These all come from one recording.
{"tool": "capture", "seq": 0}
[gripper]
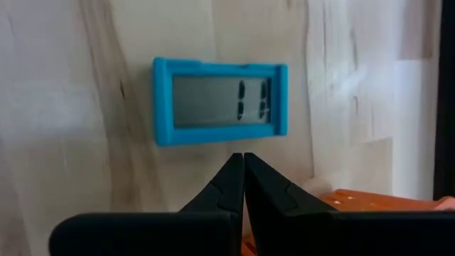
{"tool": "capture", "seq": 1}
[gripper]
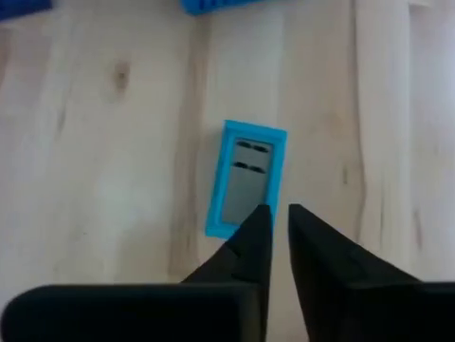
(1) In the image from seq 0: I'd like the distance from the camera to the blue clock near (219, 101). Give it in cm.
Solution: 10.7 cm.
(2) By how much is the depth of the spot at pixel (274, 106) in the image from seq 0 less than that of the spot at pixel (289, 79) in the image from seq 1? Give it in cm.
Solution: 7.5 cm.
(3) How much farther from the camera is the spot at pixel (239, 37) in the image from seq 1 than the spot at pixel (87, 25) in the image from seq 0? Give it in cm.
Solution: 9.7 cm.
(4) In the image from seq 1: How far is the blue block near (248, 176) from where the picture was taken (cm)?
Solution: 16.8 cm.
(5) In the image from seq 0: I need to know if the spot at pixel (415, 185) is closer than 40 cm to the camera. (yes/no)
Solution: Yes.
